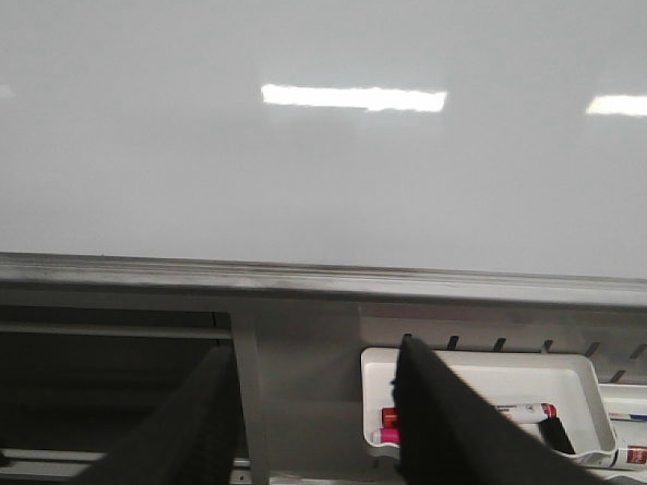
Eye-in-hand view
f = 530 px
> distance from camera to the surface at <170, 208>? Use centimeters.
About 34.0 cm.
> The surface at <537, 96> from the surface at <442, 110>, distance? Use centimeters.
It comes to 5.5 cm.
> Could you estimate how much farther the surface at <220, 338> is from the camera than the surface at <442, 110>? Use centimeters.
The surface at <220, 338> sits 13.9 cm further back.
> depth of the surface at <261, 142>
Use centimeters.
About 32.8 cm.
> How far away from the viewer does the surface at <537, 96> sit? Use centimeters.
Close to 31.6 cm.
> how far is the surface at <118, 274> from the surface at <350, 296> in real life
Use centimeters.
Around 15.2 cm.
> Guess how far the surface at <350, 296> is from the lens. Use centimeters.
The surface at <350, 296> sits about 35.5 cm away.
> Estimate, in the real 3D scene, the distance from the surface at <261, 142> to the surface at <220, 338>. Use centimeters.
About 20.1 cm, straight-line.
